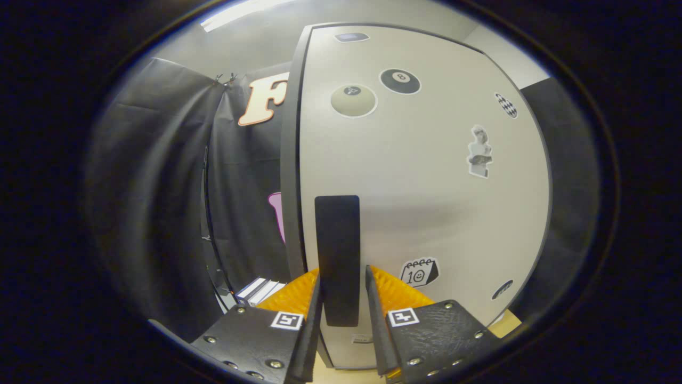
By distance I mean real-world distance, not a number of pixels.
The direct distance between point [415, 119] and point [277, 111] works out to sixty-six centimetres.
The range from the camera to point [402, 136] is fourteen centimetres.
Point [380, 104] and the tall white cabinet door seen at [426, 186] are ten centimetres apart.
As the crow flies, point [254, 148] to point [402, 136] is sixty-six centimetres.
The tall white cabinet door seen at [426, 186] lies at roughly fourteen centimetres from the camera.
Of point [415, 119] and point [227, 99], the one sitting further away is point [227, 99].
